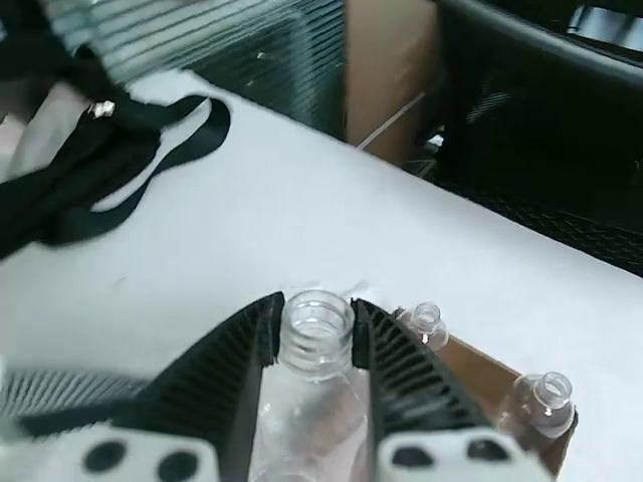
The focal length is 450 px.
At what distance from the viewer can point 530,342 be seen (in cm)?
44.5

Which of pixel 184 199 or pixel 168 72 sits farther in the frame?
pixel 168 72

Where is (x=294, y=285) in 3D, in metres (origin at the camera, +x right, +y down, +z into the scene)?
(-0.036, 0.047, 0.480)

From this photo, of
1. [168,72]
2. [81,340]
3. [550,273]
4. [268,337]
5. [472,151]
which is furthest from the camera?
[168,72]

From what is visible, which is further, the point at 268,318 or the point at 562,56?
the point at 562,56

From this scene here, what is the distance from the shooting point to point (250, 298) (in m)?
0.465

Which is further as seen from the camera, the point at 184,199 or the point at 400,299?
the point at 184,199

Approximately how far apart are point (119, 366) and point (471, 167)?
22.10 inches

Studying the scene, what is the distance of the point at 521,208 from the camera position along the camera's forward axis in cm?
66.0

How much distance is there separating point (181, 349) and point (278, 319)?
0.325 meters

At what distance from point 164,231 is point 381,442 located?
19.35 inches

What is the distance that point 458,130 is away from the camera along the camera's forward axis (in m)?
0.696

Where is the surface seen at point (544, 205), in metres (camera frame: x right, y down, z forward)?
(0.314, -0.053, 0.665)

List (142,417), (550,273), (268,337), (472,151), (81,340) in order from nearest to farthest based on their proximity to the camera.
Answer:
1. (142,417)
2. (268,337)
3. (81,340)
4. (550,273)
5. (472,151)

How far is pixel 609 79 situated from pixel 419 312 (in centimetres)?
32.9

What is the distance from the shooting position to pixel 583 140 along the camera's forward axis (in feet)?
1.804

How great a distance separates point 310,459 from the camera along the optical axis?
0.349 m

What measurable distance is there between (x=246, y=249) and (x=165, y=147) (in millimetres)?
217

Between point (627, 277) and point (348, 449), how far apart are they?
37.1 centimetres

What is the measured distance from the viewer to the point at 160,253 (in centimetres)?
50.1

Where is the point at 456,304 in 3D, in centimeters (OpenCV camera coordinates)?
(13.3, 6.6, 47.3)

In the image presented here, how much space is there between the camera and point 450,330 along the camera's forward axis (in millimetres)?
451

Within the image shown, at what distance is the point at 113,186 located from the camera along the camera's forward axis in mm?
544
